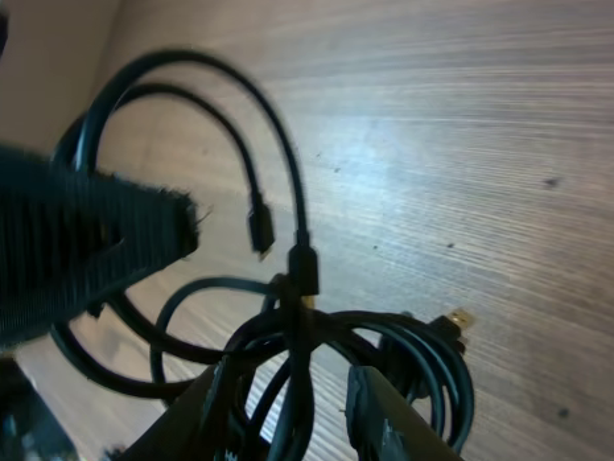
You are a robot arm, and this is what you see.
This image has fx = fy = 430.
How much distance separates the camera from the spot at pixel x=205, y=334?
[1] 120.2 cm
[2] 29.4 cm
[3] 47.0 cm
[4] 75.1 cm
3
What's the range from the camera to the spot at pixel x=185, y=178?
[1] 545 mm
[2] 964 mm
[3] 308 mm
1
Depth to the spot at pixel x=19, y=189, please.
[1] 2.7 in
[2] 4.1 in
2
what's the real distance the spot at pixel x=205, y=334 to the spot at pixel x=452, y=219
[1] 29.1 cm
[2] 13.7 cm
1
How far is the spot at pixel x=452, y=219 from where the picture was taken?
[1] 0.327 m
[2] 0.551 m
1
